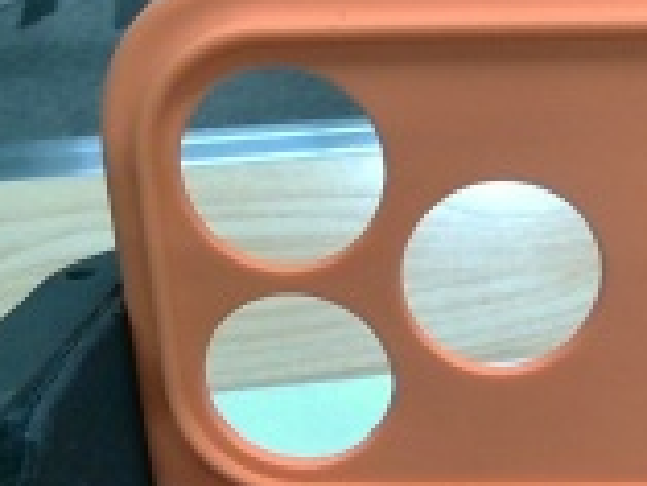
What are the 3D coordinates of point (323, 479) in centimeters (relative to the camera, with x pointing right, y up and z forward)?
(0.0, -2.1, 7.9)

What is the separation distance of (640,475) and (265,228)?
9.16 inches

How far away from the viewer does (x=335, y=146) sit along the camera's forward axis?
1.238m

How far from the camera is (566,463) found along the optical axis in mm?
75

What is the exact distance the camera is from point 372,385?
239 mm

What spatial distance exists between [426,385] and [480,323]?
20.4 centimetres

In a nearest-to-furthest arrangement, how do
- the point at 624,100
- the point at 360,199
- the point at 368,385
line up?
the point at 624,100
the point at 368,385
the point at 360,199

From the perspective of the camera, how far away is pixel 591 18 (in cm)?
6.3

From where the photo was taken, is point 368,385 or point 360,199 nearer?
point 368,385

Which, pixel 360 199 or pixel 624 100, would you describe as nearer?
pixel 624 100

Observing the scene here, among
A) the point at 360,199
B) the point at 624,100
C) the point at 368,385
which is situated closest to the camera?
the point at 624,100

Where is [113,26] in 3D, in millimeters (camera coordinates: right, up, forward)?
(-316, 331, 1439)

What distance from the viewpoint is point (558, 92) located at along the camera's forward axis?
2.54 inches

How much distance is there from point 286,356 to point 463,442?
0.645 ft

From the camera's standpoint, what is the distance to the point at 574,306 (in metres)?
0.278

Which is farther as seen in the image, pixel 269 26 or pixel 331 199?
pixel 331 199

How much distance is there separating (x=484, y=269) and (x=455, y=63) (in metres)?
0.229

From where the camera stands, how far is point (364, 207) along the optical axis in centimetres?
30.5

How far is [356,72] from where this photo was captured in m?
0.066

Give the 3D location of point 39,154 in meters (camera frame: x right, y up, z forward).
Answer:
(-0.371, 0.115, 1.244)

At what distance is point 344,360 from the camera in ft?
0.878
